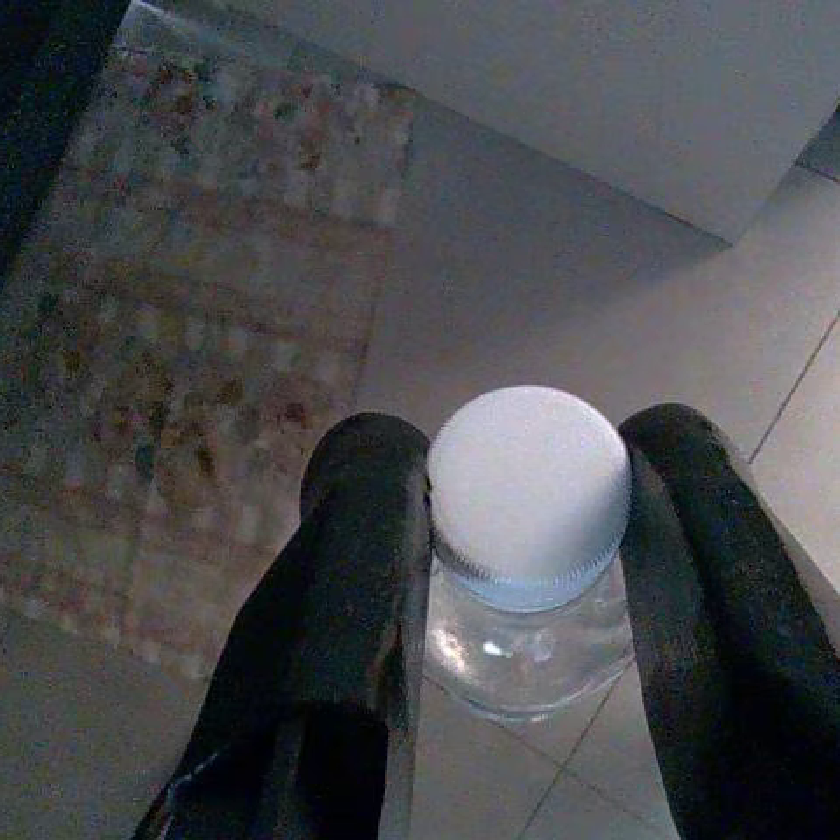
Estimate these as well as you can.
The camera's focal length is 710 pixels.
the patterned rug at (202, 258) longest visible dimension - 0.60 m
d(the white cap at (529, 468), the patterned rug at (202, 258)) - 0.70 m
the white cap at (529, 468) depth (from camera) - 0.09 m
